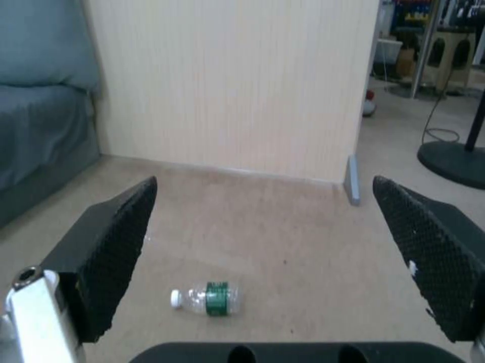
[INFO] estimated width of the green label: 5.4 cm
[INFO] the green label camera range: 63.0 cm
